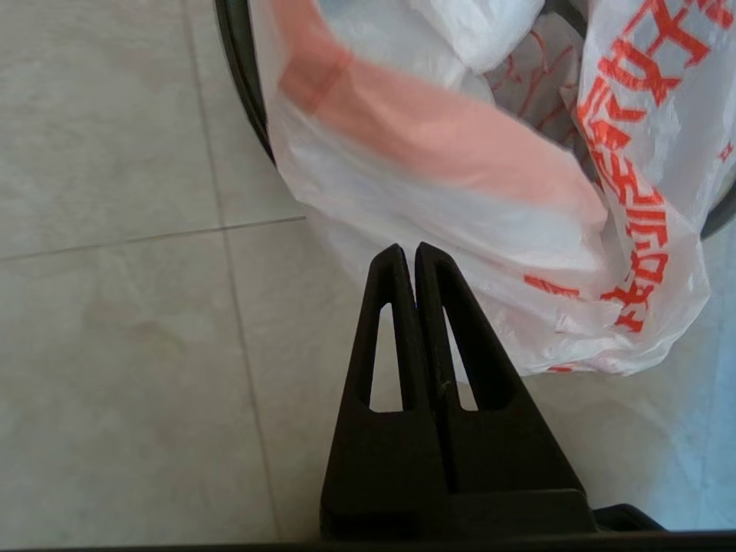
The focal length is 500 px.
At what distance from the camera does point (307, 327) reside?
0.512 meters

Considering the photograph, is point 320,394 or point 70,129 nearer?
point 70,129

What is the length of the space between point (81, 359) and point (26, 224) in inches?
5.09

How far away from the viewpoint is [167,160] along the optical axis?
436mm

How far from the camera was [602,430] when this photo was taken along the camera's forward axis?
2.159ft

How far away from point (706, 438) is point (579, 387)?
260 mm

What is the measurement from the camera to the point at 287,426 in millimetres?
532

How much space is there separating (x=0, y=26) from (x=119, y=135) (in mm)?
108

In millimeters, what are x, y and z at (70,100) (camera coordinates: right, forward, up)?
(-242, 406, 142)

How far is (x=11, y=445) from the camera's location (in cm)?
45.9

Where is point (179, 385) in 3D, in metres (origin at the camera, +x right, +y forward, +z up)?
(-0.186, 0.490, -0.107)

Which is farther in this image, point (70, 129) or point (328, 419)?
point (328, 419)

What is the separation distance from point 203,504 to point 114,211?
0.315 meters

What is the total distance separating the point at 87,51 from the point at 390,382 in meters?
0.415

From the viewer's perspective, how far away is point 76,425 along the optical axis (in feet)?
1.547

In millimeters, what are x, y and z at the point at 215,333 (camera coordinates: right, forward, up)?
(-149, 487, -56)

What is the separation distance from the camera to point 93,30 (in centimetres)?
40.0

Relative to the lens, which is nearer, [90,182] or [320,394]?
[90,182]

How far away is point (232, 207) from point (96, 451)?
0.274m

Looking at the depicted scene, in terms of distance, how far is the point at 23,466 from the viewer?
466 millimetres

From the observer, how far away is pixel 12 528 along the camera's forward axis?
0.476 m
